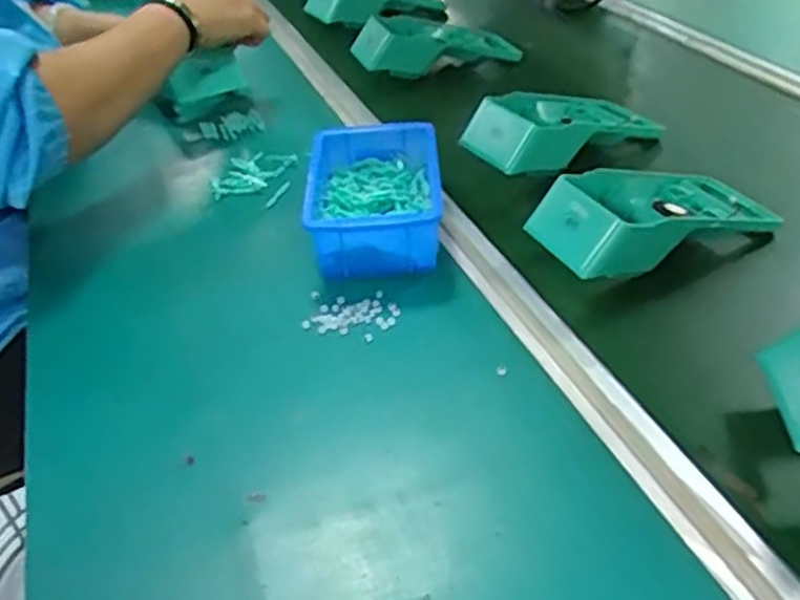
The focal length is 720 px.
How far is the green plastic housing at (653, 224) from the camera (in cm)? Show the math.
Endpoints: (523, 230), (780, 217)
True size ≈ 19.3 cm
Apparent size = √((780 - 523)² + (230 - 217)²) = 257 px
Distance from the camera = focal length · true size / apparent size = 720 · 19.3 / 257 = 54.1 cm
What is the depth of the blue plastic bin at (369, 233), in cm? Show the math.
Endpoints: (372, 125), (372, 275)
True size ≈ 11.7 cm
Apparent size = 275 - 125 = 150 px
Distance from the camera = focal length · true size / apparent size = 720 · 11.7 / 150 = 56.2 cm
